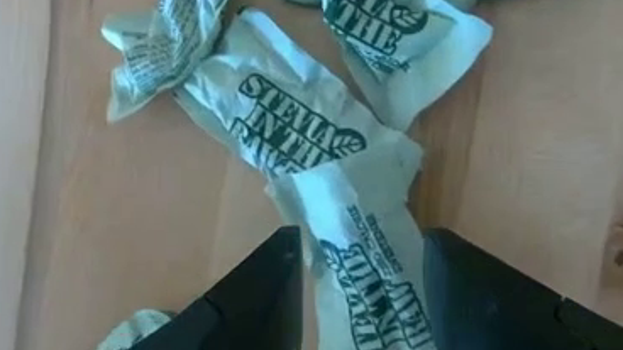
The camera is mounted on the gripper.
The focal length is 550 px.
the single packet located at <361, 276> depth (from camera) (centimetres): 11.9
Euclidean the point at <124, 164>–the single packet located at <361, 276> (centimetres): 6.6
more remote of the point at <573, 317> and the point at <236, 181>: point at <236, 181>
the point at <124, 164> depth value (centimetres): 13.9
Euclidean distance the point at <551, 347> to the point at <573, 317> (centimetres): 1.0
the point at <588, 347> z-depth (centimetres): 6.2
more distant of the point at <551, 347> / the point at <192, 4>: point at <192, 4>
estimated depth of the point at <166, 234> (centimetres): 13.7
